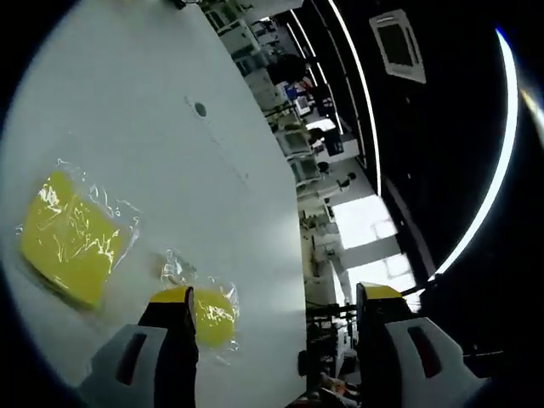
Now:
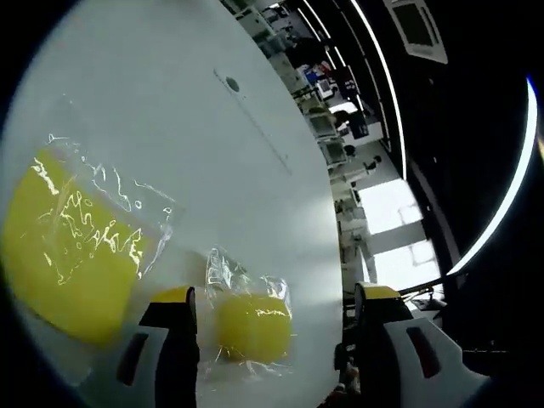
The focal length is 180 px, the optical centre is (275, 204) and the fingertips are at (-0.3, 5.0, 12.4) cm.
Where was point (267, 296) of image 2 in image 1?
[212, 293]
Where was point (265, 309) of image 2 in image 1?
[209, 302]
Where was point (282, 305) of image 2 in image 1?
[227, 304]
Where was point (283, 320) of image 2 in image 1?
[227, 318]
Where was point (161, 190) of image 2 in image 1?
[134, 205]
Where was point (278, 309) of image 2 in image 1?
[222, 307]
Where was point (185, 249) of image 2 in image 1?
[149, 250]
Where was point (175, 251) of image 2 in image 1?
[141, 250]
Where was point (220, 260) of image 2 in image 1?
[174, 258]
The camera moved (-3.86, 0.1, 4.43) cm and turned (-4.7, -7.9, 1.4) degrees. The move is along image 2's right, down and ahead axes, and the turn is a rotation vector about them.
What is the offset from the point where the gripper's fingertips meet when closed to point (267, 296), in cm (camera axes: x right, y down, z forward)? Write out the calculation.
Match in image 1: (212, 293)
Lens distortion: too large to triangulate
Estimated depth ≈ 16.0 cm
Right of the camera ≈ -0.8 cm
Down from the camera ≈ 9.0 cm
Offset = (right, down, depth) - fingertips = (-0.8, 9.0, 16.0) - (-0.3, 5.0, 12.4) = (-0.5, 4.0, 3.6) cm
Between the fingers? no
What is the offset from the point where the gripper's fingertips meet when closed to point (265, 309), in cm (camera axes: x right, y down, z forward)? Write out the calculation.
Match in image 1: (209, 302)
Lens distortion: too large to triangulate
Estimated depth ≈ 14.6 cm
Right of the camera ≈ -0.9 cm
Down from the camera ≈ 9.8 cm
Offset = (right, down, depth) - fingertips = (-0.9, 9.8, 14.6) - (-0.3, 5.0, 12.4) = (-0.6, 4.8, 2.2) cm
Between the fingers? no
